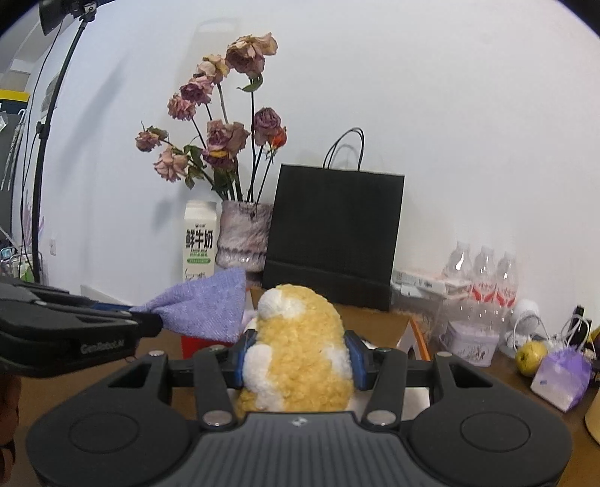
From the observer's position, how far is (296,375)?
99 mm

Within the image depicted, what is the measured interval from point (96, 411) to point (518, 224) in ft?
2.38

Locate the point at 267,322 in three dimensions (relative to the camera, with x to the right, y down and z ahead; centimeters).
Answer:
(-1.6, 2.5, 13.3)

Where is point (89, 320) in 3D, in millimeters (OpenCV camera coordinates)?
(-88, 21, 90)

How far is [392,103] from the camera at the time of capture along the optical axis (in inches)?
21.42

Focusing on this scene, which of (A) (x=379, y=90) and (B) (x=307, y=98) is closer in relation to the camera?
(A) (x=379, y=90)

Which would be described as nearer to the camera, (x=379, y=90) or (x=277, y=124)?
(x=277, y=124)

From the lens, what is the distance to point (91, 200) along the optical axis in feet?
2.94

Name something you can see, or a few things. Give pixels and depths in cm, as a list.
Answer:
- plush toy [296,348]: 10.9 cm

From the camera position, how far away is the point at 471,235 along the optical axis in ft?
1.78

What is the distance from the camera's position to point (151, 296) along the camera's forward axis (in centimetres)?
84.9

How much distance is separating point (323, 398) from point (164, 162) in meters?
0.54

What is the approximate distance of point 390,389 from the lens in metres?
0.07

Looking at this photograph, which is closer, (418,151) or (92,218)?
(418,151)

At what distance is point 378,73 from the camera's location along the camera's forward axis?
0.54 metres

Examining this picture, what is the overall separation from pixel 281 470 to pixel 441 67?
2.549 ft

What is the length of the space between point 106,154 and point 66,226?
46.4 cm

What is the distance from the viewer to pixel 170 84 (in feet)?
2.33
